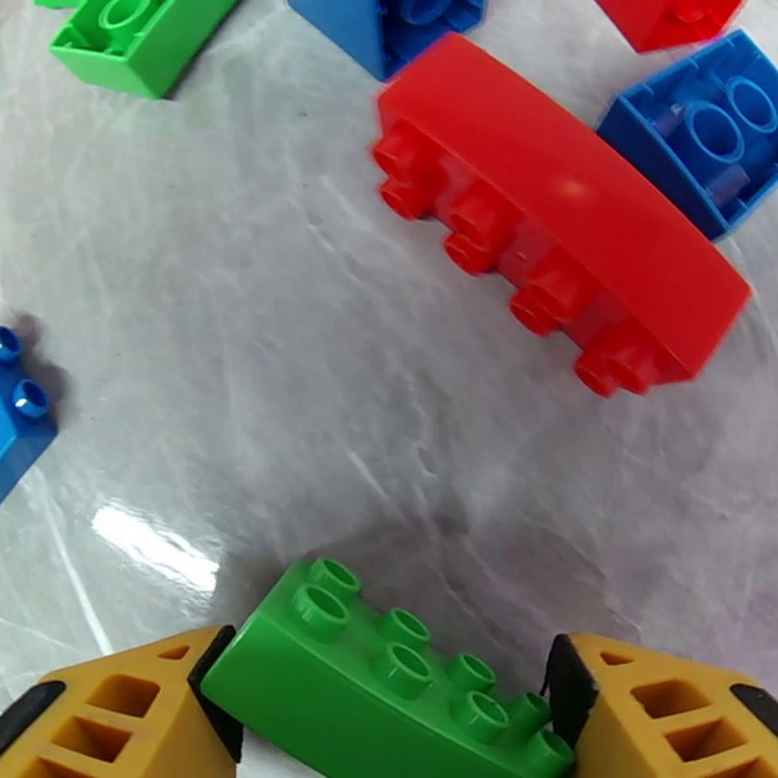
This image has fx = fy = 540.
The vertical direction in the picture that takes the red block at 541,206 to the green brick at 132,46 is up.
Moving the green brick at 132,46 over to the red block at 541,206 requires a horizontal shift in the frame to the right.
